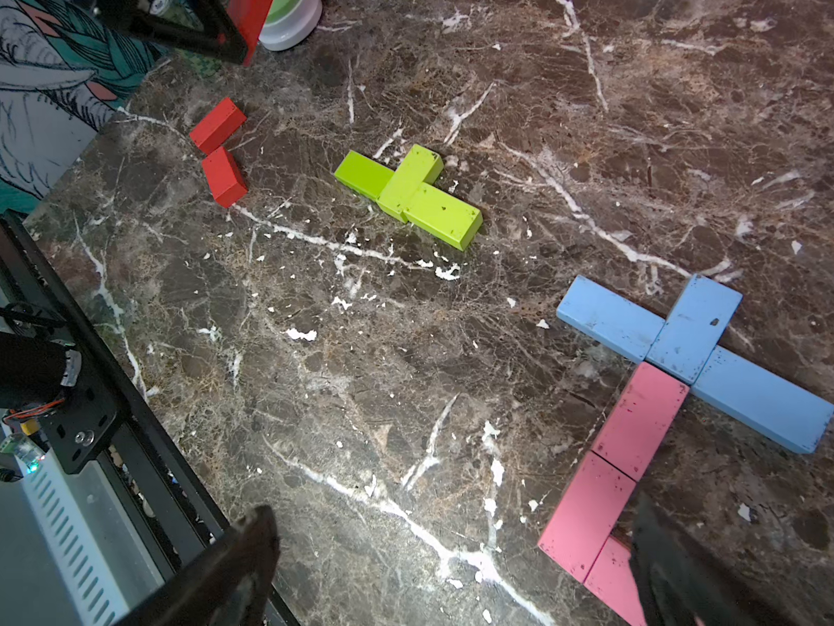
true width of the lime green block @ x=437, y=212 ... 3 centimeters.
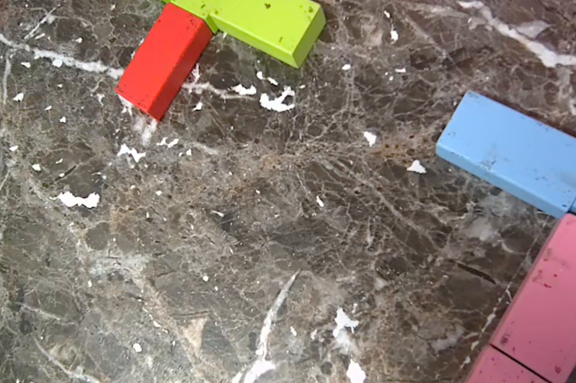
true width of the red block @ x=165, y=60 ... 3 centimeters.
